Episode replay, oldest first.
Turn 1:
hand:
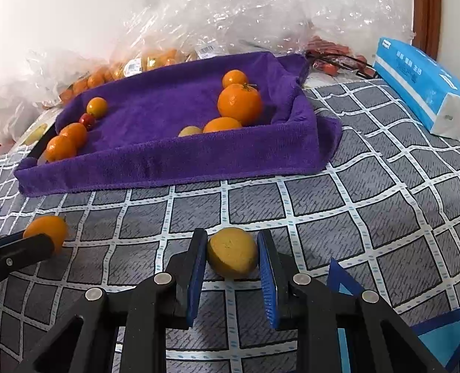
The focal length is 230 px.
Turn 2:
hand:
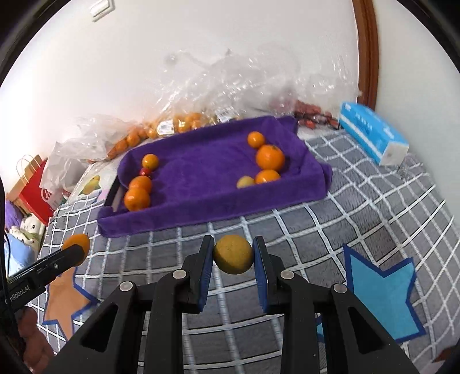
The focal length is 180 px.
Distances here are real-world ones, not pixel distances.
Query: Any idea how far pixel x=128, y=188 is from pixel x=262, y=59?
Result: approximately 47.5 cm
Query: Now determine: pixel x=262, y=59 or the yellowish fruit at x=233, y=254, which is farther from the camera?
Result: pixel x=262, y=59
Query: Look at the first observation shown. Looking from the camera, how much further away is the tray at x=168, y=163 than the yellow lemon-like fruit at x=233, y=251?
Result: approximately 6.6 cm
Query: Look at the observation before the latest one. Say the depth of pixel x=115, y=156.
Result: approximately 16.9 cm
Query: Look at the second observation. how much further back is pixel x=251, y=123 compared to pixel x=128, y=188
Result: approximately 7.2 cm
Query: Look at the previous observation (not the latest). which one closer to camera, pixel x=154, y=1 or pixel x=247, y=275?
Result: pixel x=247, y=275
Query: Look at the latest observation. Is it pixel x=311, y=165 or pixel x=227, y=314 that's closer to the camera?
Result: pixel x=227, y=314
